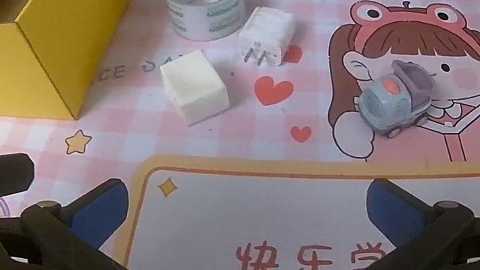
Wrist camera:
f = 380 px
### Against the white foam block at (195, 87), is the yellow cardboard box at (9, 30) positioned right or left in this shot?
left

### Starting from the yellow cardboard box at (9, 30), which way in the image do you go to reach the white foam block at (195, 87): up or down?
down

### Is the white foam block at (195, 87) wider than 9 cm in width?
no

